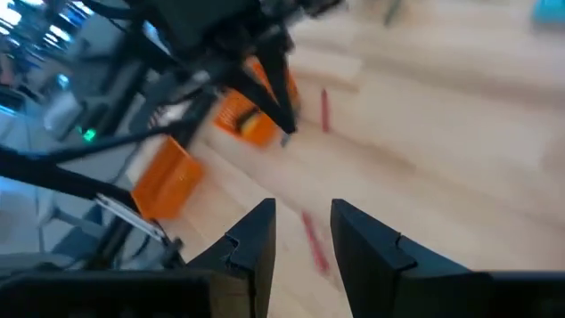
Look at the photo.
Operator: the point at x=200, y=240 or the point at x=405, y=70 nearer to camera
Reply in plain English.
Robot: The closer one is the point at x=405, y=70.
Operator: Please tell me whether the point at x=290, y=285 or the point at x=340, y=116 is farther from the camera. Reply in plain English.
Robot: I'd go with the point at x=340, y=116.
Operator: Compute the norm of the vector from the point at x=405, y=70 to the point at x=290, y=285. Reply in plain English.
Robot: Around 35.4 centimetres, point to point.
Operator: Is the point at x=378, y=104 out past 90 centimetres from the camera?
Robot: no
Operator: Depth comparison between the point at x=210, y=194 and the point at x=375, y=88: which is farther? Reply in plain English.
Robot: The point at x=210, y=194 is farther.
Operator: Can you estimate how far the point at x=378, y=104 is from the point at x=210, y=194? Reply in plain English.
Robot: Looks like 34.6 centimetres.
